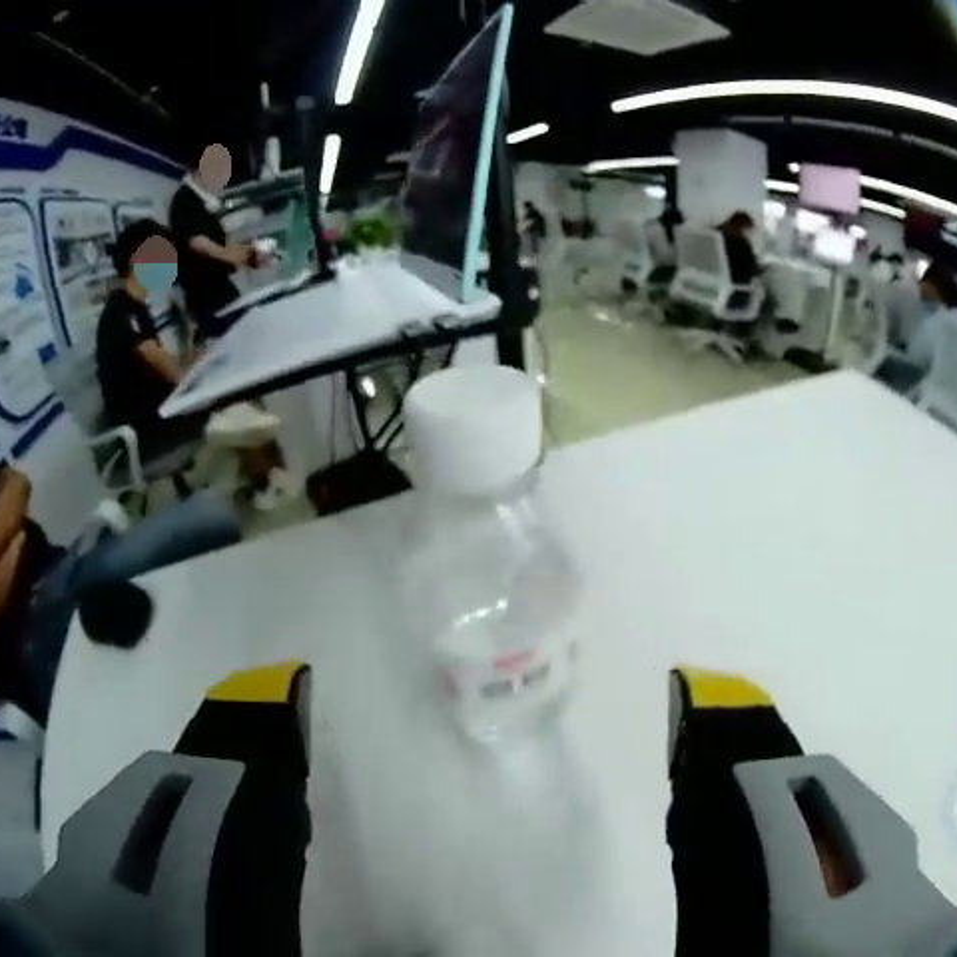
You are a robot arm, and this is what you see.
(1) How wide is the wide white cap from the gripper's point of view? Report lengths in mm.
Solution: 30mm
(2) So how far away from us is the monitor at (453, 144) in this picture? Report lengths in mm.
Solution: 259mm
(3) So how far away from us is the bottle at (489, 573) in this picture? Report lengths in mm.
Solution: 111mm
